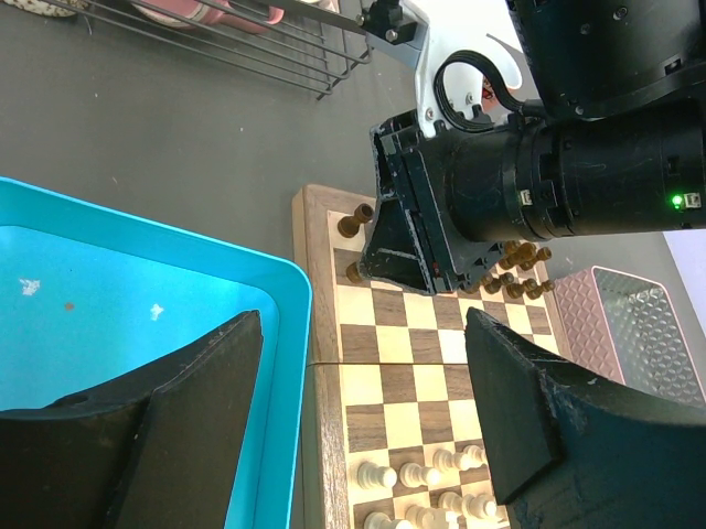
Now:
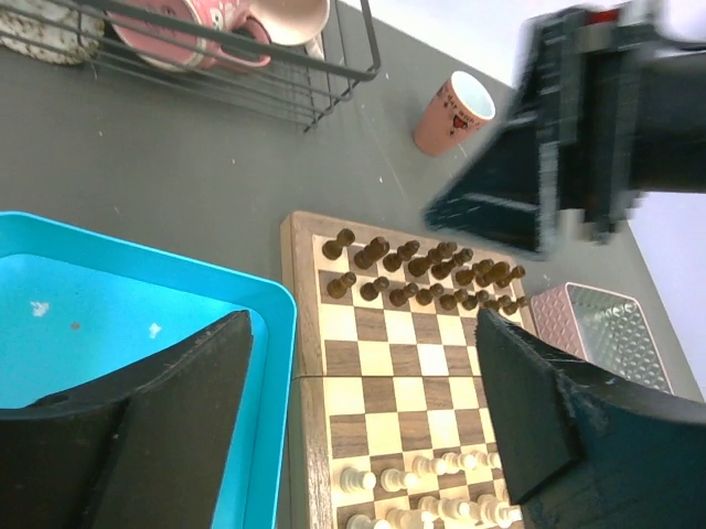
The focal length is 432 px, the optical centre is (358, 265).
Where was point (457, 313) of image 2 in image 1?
[479, 297]
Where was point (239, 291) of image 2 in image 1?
[249, 270]
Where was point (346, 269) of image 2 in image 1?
[363, 248]
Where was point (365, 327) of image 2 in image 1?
[383, 311]
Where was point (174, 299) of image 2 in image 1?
[178, 278]
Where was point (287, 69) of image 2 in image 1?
[299, 30]
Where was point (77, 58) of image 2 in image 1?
[69, 10]
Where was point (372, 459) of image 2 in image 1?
[390, 452]
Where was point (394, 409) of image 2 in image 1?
[414, 399]
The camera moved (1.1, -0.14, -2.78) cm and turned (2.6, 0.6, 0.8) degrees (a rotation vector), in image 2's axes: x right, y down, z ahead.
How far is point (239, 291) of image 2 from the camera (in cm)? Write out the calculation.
Same point in image 1: (249, 270)
Lens distortion: small
Without the rotation = (249, 270) rotated by (-2.6, -0.6, -0.8) degrees = (244, 291)
Disparity in x = 244 - 239 = 5 px, too small to triangulate
Estimated depth ≈ 30.9 cm
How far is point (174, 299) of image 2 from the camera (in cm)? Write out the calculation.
Same point in image 1: (178, 278)
Lens distortion: small
Without the rotation = (178, 278) rotated by (-2.6, -0.6, -0.8) degrees = (173, 300)
Disparity in x = 173 - 174 = -1 px, too small to triangulate
Estimated depth ≈ 31.0 cm
